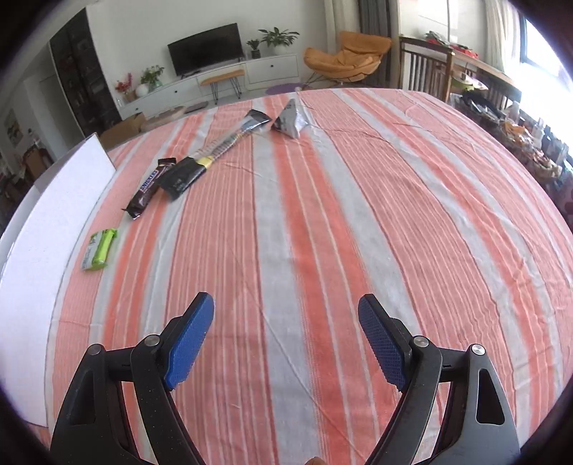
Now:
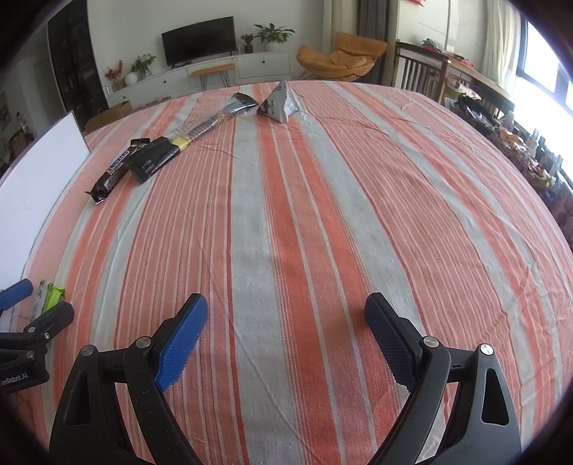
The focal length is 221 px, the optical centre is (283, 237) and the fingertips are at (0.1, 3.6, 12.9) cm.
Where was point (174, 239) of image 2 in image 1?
[211, 248]
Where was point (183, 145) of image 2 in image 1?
[208, 164]
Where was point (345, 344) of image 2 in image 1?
[349, 325]
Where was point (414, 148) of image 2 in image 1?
[414, 154]
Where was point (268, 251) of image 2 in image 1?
[288, 254]
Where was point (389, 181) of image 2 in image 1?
[389, 189]
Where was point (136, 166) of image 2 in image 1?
[168, 186]
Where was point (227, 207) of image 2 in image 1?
[253, 220]
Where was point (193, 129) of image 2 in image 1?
[215, 148]
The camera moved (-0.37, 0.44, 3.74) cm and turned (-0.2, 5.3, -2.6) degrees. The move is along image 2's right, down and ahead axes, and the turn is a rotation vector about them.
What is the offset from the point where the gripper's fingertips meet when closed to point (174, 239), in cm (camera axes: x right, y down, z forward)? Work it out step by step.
Match in image 1: (211, 248)
Lens distortion: too large to triangulate
Depth by eye ≈ 15.0 cm
Right of the camera ≈ -8.0 cm
Down from the camera ≈ 0.2 cm
From the fingertips = (right, down, depth) − fingertips = (-8.0, 0.2, 15.0) − (0.1, 3.6, 12.9) = (-8.1, -3.4, 2.1) cm
Would the fingertips close on that exact spot? no
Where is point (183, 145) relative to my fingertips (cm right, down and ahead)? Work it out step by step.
Match in image 1: (208, 164)
Lens distortion: too large to triangulate
Depth by eye ≈ 22.4 cm
Right of the camera ≈ -11.6 cm
Down from the camera ≈ -10.7 cm
From the fingertips = (right, down, depth) − fingertips = (-11.6, -10.7, 22.4) − (0.1, 3.6, 12.9) = (-11.7, -14.3, 9.5) cm
Would the fingertips close on that exact spot? no
